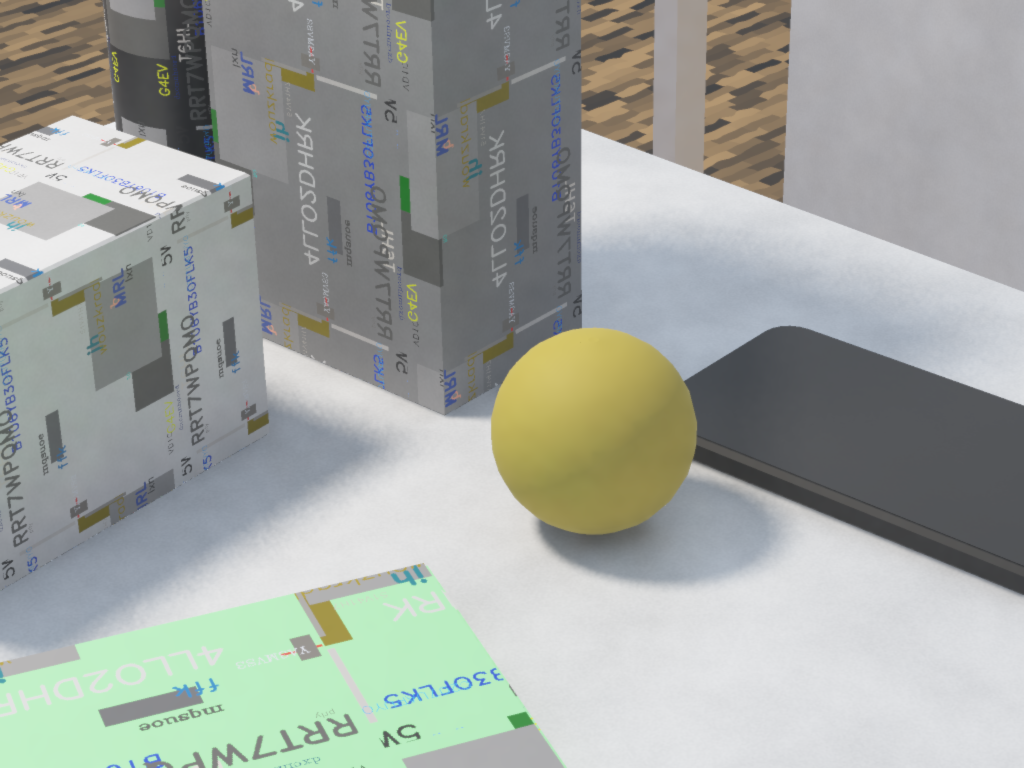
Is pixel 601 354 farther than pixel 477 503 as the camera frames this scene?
No

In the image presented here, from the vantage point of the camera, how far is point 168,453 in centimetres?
64.9

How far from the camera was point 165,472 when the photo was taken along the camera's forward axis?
0.651 meters

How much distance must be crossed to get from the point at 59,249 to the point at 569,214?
168mm

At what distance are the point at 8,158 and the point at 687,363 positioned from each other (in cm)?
20.8

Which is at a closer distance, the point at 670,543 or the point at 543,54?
the point at 670,543

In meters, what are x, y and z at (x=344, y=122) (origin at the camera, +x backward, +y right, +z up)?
(-0.669, -0.047, 0.074)

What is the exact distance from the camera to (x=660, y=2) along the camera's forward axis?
101.39 inches

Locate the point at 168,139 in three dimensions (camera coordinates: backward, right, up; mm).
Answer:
(-725, -105, 75)

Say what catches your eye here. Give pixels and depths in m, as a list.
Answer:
- ball (593,431): 0.600 m

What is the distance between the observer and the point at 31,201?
628 mm

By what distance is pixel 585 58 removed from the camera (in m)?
3.486

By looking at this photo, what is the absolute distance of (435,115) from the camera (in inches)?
25.35

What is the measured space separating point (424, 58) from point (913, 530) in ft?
0.591

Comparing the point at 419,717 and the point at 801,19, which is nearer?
the point at 419,717

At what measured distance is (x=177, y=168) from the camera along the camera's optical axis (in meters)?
0.646

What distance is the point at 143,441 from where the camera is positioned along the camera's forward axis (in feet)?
2.099

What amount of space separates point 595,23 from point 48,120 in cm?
84.8
